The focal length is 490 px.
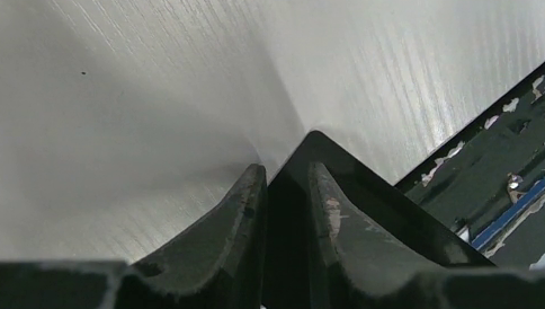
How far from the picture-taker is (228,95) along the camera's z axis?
0.136 meters

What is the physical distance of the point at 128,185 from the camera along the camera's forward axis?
134 mm

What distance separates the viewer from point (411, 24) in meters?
0.156

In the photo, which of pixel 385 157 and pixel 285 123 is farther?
pixel 385 157

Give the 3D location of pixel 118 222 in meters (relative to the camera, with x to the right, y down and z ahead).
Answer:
(-0.042, 0.018, 0.138)

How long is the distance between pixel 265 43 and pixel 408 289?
10.5cm

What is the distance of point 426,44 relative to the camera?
0.536 feet

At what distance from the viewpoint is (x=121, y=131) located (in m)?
0.126

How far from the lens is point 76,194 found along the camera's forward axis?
12.8cm

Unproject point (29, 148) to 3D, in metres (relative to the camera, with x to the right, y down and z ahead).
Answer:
(-0.057, -0.002, 0.117)

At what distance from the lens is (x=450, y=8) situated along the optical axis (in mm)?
162

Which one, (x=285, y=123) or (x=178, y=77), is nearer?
(x=178, y=77)

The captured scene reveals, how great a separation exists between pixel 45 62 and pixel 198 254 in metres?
0.061

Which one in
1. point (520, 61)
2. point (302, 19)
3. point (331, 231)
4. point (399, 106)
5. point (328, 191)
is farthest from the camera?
point (520, 61)

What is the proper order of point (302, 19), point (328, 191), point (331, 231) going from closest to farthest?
point (331, 231) < point (328, 191) < point (302, 19)

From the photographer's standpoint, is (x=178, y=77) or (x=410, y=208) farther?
(x=410, y=208)

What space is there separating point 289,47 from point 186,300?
0.105 m

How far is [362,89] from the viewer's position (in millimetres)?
159

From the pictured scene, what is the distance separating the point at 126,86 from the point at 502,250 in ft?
0.661

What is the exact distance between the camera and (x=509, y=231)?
0.770 ft

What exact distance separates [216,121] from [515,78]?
0.432 feet

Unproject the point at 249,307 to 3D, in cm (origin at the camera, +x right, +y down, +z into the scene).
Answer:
(-0.4, 2.9, 9.7)
